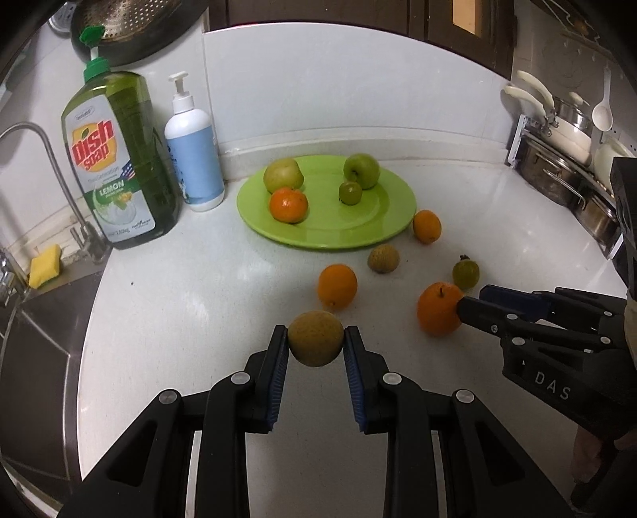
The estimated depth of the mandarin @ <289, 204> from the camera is 24.0cm.
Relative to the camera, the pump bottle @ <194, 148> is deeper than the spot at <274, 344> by 13.1cm.
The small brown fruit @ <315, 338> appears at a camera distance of 10.6cm.
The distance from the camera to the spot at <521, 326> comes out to 8.5cm.
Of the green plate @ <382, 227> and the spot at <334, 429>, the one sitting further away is the green plate @ <382, 227>.
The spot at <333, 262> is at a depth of 23.3cm.
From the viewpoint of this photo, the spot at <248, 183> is 30.4cm away.
